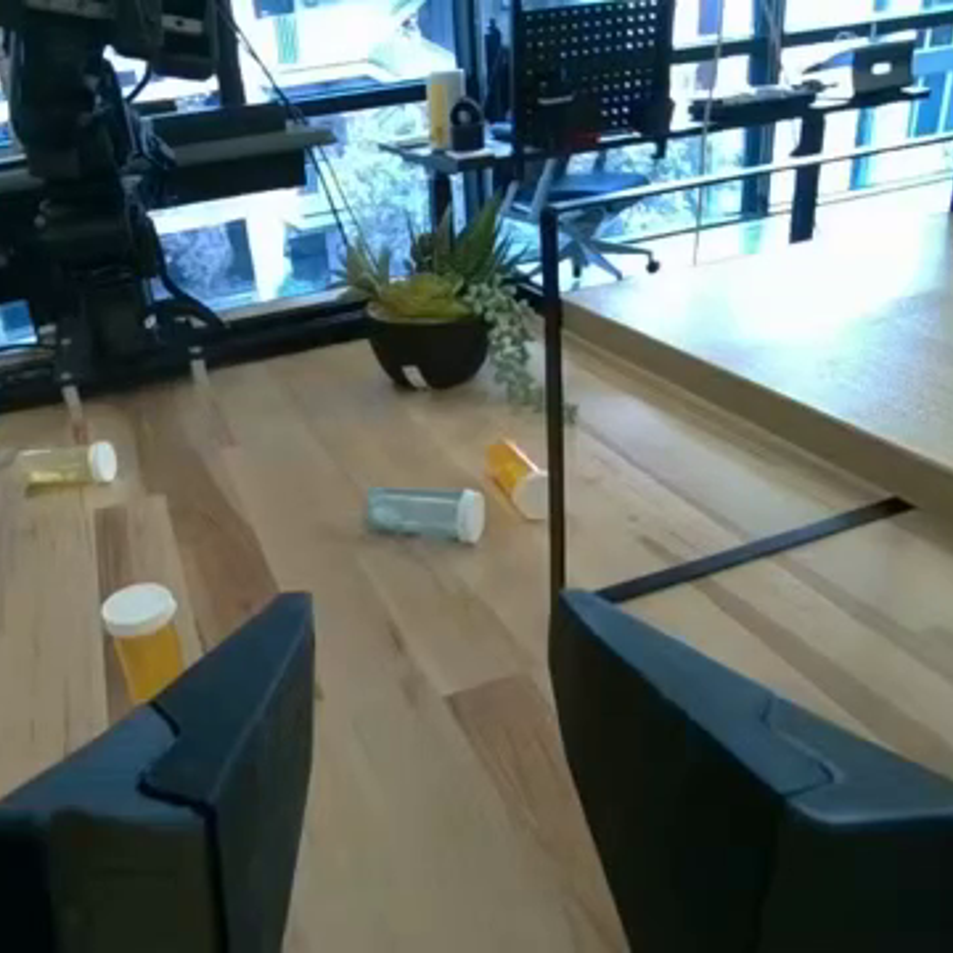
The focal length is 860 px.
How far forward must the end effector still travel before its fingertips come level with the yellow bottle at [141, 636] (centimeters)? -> 17.8 cm
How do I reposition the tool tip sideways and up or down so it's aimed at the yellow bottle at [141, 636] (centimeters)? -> left 9.2 cm, then down 10.9 cm
